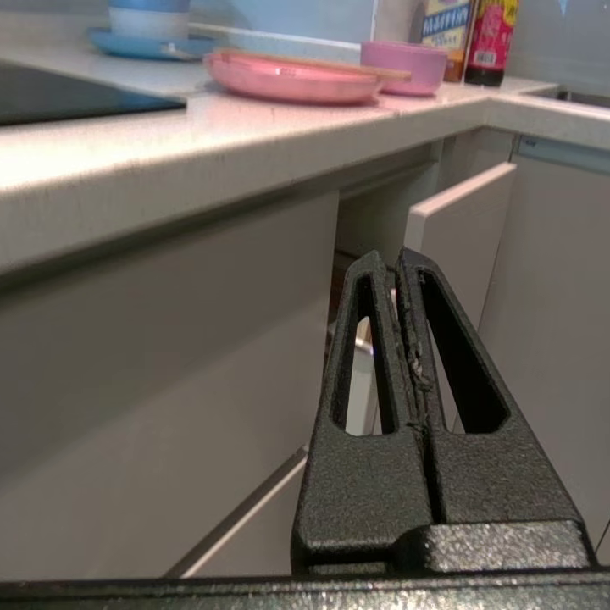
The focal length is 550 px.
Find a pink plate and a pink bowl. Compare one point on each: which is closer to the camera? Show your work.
Pink plate: at (258, 77), depth ≈ 50.8 cm
Pink bowl: at (397, 56), depth ≈ 64.8 cm
Comparison: 50.8 < 64.8
Closer to the camera: pink plate
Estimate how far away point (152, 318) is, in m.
0.397
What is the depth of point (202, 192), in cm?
35.3
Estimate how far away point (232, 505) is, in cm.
59.3
